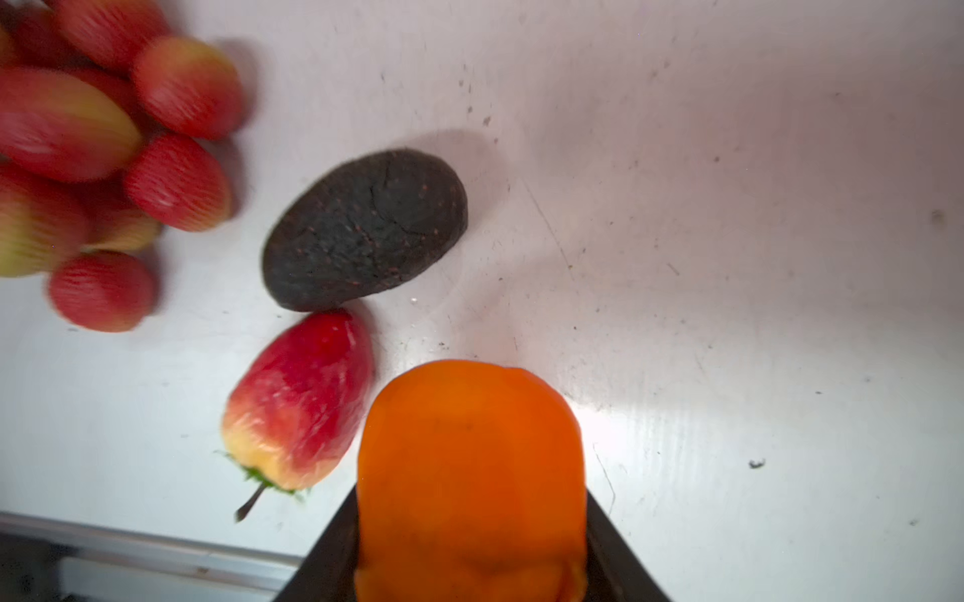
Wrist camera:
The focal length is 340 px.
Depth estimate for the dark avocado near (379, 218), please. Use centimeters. 12.8 cm.
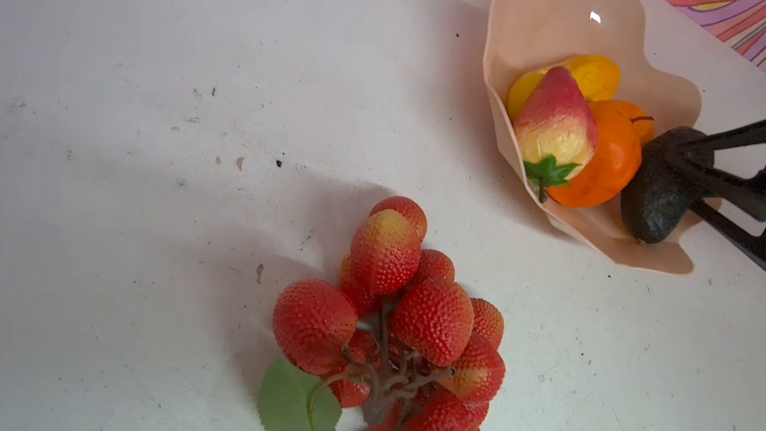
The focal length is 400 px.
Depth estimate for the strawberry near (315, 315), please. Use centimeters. 16.6 cm.
